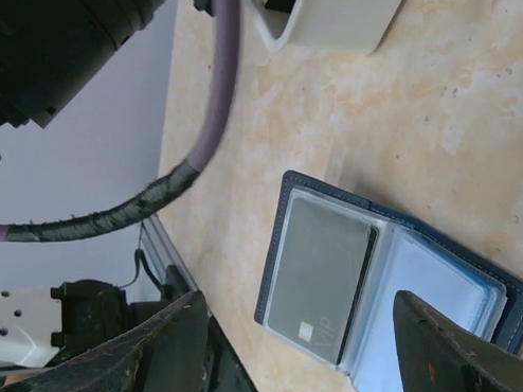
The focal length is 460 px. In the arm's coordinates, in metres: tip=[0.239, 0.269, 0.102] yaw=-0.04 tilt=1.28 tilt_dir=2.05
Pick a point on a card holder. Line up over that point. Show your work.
Card holder: pixel (489, 287)
Where the gripper would land: (463, 298)
Offset right in the image ~ 0.013 m
Offset up in the image ~ 0.005 m
Image right, in the arm's axes = (cos(yaw), sin(yaw)) = (cos(-0.04), sin(-0.04)) = (0.999, -0.040)
Image up, in the arm's axes = (-sin(yaw), cos(yaw)) = (0.040, 0.999)
Move = offset right * image right + offset up * image up = 0.013 * (0.999, -0.040) + 0.005 * (0.040, 0.999) = (0.013, 0.004) m
New position = tip + move = (0.239, 0.269) + (0.013, 0.004) = (0.252, 0.273) m
Length of the move = sqrt(0.013**2 + 0.004**2) = 0.014 m
Lined up before the move (within 0.02 m)? 0.014 < 0.02, so yes
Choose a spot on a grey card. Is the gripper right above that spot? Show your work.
Grey card: pixel (319, 278)
Where the gripper would land: (463, 298)
Offset right in the image ~ -0.089 m
Offset up in the image ~ 0.010 m
Image right, in the arm's axes = (cos(yaw), sin(yaw)) = (cos(-0.04), sin(-0.04)) = (0.999, -0.040)
Image up, in the arm's axes = (-sin(yaw), cos(yaw)) = (0.040, 0.999)
Move = offset right * image right + offset up * image up = -0.089 * (0.999, -0.040) + 0.010 * (0.040, 0.999) = (-0.089, 0.014) m
New position = tip + move = (0.239, 0.269) + (-0.089, 0.014) = (0.150, 0.283) m
Length of the move = sqrt((-0.089)**2 + 0.014**2) = 0.090 m
Lined up (within 0.02 m)? 0.090 >= 0.02, so no
